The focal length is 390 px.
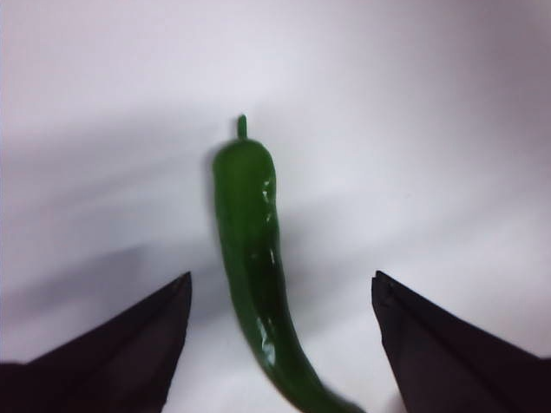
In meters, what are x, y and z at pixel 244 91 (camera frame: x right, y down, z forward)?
(-0.019, -0.070, 0.239)

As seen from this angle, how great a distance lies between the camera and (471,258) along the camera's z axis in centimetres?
24.2

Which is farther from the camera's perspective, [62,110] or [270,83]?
[270,83]

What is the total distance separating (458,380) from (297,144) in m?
0.175

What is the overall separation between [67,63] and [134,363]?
188mm

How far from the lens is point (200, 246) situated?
211mm

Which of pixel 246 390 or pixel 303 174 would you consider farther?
pixel 303 174

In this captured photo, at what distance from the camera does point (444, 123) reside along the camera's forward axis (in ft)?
0.851

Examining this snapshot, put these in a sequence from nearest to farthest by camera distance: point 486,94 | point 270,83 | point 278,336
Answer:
point 278,336 < point 270,83 < point 486,94

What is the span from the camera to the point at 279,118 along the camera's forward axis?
24.0cm

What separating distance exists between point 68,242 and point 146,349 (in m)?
0.122

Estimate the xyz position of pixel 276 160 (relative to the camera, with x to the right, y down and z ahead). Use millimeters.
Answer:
(1, -27, 232)

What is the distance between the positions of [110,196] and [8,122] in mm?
63

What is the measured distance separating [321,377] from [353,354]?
22 millimetres

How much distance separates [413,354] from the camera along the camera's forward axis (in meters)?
0.101

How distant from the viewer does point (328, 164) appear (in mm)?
239

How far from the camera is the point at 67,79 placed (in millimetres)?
216

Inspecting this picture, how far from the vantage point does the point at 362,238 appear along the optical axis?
232 mm

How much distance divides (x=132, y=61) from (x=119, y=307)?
0.136m

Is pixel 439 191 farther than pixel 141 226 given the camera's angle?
Yes

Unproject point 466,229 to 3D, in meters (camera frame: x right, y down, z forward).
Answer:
(0.120, 0.014, 0.246)

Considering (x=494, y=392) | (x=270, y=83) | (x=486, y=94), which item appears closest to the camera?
(x=494, y=392)

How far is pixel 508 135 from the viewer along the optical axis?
268 mm
